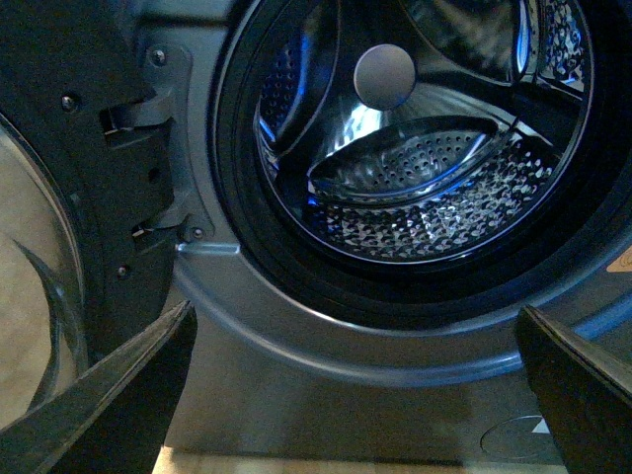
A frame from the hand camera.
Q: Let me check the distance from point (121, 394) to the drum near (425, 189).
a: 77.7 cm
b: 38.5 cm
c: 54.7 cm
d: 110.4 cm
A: a: 77.7 cm
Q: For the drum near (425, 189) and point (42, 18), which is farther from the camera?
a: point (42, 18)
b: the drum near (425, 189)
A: b: the drum near (425, 189)
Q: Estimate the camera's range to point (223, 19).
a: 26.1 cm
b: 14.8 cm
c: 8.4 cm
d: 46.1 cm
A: a: 26.1 cm
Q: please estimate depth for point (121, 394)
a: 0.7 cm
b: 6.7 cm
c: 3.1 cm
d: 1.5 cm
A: b: 6.7 cm
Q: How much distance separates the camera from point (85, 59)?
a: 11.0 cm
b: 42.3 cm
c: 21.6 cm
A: c: 21.6 cm
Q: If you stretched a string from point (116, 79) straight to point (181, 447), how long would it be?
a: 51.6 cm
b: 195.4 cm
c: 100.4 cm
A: a: 51.6 cm
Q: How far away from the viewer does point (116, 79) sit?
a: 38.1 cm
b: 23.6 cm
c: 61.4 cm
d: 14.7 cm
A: b: 23.6 cm
